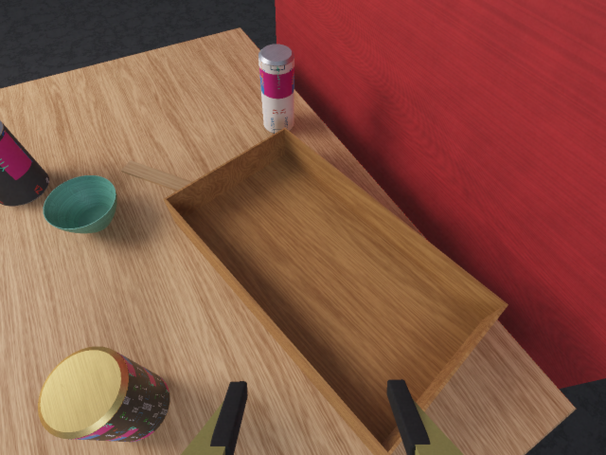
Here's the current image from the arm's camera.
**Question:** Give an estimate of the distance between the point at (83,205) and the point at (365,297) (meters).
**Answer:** 0.42

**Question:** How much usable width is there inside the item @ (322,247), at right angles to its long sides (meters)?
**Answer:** 0.20

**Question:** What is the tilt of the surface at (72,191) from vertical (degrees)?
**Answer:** 24

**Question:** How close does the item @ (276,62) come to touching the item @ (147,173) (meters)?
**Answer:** 0.16

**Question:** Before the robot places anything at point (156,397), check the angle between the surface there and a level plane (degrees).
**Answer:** 90

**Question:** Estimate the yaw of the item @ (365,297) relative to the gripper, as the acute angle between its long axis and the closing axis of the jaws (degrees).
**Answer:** 48

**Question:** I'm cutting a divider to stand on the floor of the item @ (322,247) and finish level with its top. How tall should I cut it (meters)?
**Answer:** 0.05

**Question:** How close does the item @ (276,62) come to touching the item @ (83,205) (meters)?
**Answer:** 0.26

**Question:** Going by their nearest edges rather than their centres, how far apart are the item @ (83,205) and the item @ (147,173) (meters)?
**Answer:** 0.06

